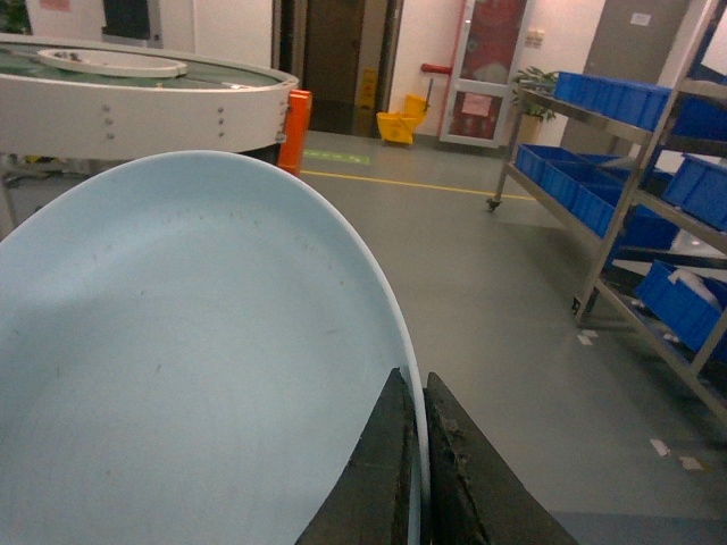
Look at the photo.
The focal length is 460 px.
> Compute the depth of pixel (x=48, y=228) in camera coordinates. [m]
Approximately 0.145 m
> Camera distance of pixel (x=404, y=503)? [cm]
Approximately 7.0 cm
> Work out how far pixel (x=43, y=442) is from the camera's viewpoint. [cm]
Approximately 13.3 cm
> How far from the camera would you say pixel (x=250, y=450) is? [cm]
Approximately 11.5 cm
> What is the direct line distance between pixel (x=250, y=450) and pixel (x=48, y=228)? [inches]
Approximately 3.9 in
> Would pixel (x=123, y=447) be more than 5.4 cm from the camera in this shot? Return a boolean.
True
